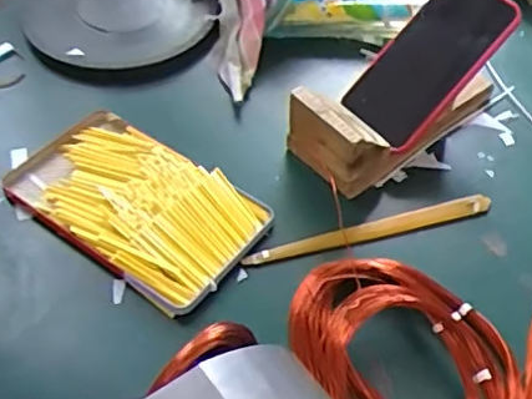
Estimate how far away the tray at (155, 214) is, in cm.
55.6
